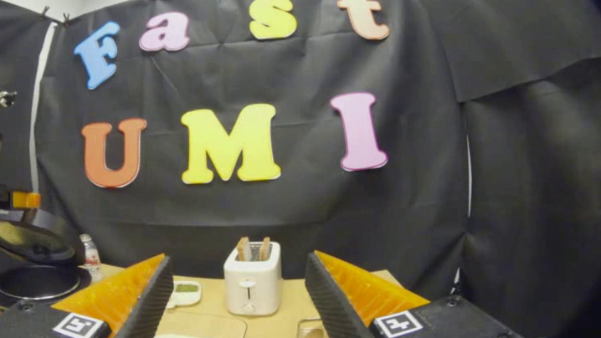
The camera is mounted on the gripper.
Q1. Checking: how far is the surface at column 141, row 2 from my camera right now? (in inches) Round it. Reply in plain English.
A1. The surface at column 141, row 2 lies at roughly 35 in from the camera.

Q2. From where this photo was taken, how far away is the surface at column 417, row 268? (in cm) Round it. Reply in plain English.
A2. The camera sees the surface at column 417, row 268 at a depth of 94 cm.

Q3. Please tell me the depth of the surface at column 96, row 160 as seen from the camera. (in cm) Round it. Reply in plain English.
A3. The surface at column 96, row 160 is at a depth of 83 cm.

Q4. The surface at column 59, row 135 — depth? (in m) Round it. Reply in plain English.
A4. The distance between the lens and the surface at column 59, row 135 is 0.78 m.

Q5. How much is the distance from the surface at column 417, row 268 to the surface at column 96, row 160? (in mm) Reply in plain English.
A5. As the crow flies, the surface at column 417, row 268 to the surface at column 96, row 160 is 1362 mm.

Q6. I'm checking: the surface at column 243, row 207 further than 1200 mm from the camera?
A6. no

